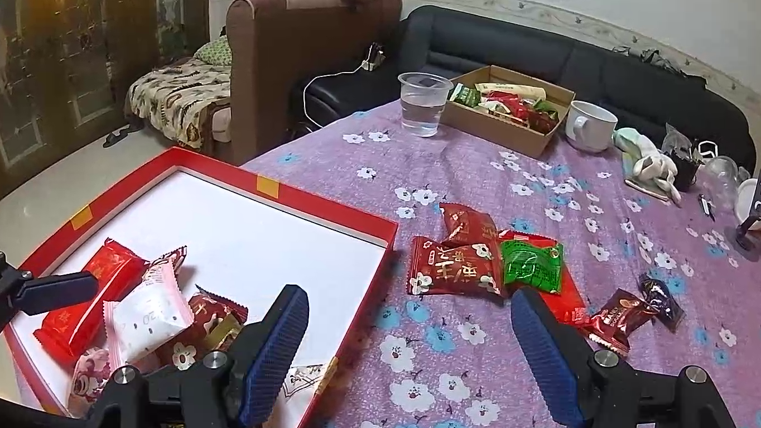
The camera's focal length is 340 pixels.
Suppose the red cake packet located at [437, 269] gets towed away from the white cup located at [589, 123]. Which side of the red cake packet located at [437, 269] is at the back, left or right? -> Right
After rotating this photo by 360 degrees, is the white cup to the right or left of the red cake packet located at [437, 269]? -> Right
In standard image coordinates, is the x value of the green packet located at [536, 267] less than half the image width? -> No
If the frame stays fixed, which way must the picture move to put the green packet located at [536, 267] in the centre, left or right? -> Left
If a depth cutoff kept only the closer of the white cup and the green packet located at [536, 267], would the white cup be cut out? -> Yes
